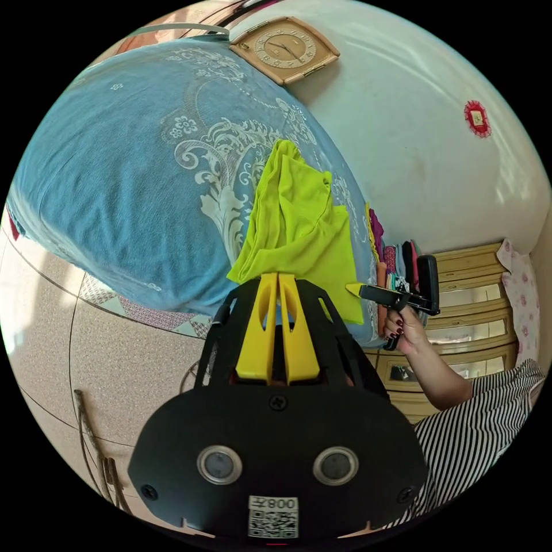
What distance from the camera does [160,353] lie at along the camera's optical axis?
2.825 feet

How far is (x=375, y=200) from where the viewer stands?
1720 millimetres

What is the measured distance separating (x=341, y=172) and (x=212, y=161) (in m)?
1.268

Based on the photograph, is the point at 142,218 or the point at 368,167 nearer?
the point at 142,218

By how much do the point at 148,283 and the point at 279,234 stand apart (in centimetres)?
29.9

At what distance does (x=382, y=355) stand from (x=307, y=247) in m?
3.060

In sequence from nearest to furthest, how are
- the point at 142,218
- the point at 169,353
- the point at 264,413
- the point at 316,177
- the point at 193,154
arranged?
the point at 264,413, the point at 142,218, the point at 193,154, the point at 316,177, the point at 169,353

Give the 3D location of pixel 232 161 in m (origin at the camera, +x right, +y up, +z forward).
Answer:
(-0.115, 0.302, 0.340)

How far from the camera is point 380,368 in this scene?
2.259 metres

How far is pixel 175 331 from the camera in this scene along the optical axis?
0.959m

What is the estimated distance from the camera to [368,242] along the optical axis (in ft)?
4.620

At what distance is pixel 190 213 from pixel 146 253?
0.340 feet

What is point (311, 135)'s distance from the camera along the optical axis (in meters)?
0.817

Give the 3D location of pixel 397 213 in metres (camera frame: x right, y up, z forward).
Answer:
(1.704, 0.929, 1.793)

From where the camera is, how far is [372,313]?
112.6 centimetres

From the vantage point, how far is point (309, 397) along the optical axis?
0.049 m

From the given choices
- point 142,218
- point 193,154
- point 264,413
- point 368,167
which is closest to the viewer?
point 264,413

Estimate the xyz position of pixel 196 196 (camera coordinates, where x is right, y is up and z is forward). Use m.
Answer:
(-0.155, 0.160, 0.264)

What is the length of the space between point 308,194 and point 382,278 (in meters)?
1.382

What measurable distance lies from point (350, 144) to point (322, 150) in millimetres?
635

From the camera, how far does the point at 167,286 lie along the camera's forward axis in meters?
0.264

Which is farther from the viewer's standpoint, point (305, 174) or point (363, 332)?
point (363, 332)

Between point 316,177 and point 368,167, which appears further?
point 368,167
